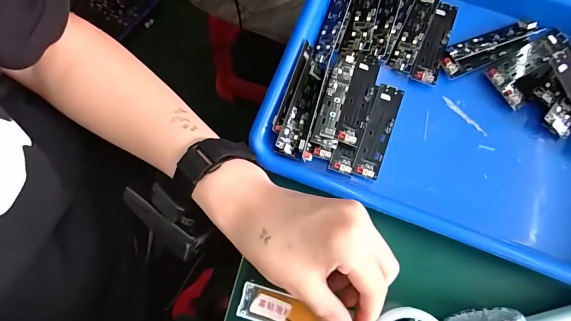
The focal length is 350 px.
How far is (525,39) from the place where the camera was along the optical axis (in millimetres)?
332

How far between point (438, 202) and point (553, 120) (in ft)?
0.404

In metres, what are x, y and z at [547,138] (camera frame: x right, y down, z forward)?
(0.240, -0.020, 0.320)

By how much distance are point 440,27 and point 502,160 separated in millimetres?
139

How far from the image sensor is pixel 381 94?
1.068ft

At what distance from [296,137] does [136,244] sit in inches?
7.68

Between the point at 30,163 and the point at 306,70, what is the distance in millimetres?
234

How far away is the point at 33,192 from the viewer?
27.1 centimetres

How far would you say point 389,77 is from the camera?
332mm

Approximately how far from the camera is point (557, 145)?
12.56 inches

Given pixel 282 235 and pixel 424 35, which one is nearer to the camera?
pixel 282 235

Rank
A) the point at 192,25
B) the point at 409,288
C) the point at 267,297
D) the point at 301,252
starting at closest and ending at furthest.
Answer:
1. the point at 301,252
2. the point at 267,297
3. the point at 409,288
4. the point at 192,25

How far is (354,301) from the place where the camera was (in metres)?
0.249

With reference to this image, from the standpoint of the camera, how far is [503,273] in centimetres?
30.1

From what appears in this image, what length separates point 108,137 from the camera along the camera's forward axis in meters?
0.306

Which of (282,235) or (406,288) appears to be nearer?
(282,235)

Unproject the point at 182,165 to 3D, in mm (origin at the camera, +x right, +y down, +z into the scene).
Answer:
(-75, 4, 255)

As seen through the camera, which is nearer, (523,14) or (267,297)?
(267,297)

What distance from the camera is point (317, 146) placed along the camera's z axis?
1.010 feet

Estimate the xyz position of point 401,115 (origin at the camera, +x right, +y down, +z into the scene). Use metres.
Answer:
(0.107, -0.041, 0.321)

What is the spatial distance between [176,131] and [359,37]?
7.60 inches

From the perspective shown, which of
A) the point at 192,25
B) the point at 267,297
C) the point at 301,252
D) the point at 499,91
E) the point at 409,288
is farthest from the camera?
the point at 192,25

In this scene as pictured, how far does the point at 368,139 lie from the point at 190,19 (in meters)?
1.027
